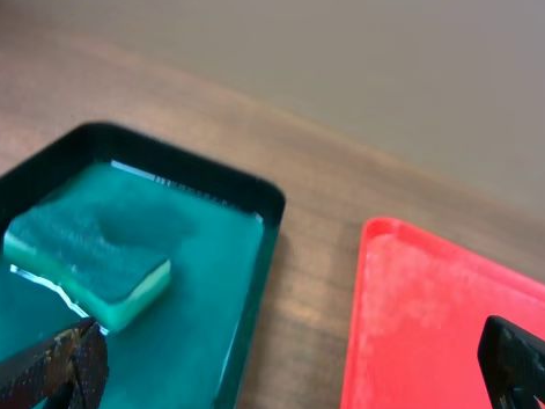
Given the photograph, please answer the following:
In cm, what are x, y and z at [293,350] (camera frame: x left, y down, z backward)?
(-1.5, 10.3, -26.4)

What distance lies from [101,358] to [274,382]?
0.170 meters

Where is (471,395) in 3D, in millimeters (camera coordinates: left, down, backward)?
(-151, 145, -274)

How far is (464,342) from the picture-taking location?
31.6 cm

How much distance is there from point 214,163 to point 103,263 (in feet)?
0.457

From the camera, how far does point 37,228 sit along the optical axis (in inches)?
9.49

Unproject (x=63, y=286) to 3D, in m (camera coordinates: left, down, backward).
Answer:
(0.129, 0.051, -0.238)

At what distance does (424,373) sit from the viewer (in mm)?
278

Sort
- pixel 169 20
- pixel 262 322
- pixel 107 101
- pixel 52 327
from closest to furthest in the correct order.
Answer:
1. pixel 52 327
2. pixel 262 322
3. pixel 107 101
4. pixel 169 20

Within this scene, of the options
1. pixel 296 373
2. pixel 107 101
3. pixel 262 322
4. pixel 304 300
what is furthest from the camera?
pixel 107 101

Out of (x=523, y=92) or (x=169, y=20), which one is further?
(x=169, y=20)

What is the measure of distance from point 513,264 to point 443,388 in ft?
0.839

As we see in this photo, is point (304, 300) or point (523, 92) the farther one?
point (523, 92)

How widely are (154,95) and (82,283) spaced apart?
1.092 feet

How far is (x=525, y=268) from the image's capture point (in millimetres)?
453

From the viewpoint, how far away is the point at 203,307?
265 millimetres

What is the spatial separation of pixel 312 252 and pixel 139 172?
0.584 ft

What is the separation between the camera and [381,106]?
1.837 ft

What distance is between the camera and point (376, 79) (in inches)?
21.24

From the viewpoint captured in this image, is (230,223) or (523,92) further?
(523,92)

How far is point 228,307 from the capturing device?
271 millimetres

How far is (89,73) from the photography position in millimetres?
491

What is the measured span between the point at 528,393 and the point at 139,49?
645 millimetres
